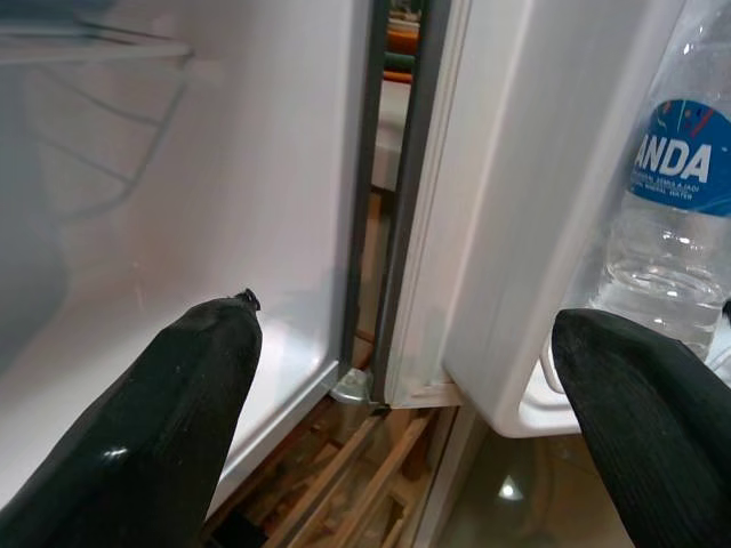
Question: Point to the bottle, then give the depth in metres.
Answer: (679,227), 0.216 m

